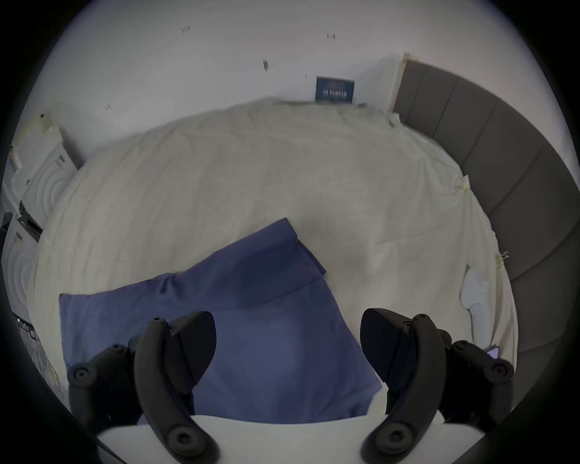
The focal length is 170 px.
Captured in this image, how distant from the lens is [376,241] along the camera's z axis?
0.217 meters

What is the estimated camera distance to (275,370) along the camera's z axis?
138 millimetres

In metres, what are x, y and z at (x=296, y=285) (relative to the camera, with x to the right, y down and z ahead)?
(0.007, 0.057, 0.180)

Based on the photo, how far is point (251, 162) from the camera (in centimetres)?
31.8

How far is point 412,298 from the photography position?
0.572 ft

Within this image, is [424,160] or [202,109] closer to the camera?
[424,160]

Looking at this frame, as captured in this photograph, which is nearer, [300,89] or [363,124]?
[363,124]

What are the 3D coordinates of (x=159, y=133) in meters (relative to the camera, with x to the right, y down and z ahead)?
(-0.548, -0.413, 0.498)

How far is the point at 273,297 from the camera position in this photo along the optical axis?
0.174 meters

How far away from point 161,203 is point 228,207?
15.3cm

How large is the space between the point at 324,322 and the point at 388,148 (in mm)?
407

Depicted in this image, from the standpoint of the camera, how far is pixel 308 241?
22.3cm

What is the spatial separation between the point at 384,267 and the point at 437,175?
295mm

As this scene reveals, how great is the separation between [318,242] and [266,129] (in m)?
0.360

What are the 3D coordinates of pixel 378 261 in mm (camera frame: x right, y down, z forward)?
(115, 38, 203)

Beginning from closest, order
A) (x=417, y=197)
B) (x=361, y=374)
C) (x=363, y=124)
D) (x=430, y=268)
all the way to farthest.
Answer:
(x=361, y=374) → (x=430, y=268) → (x=417, y=197) → (x=363, y=124)

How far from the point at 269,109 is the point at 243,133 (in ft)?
0.716

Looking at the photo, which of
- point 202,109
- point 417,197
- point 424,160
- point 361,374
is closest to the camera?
point 361,374

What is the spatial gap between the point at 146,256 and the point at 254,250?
191 millimetres

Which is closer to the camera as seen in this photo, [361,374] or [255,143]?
[361,374]

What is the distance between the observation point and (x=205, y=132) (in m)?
0.428

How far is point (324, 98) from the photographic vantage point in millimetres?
626

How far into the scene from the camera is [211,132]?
1.397 ft
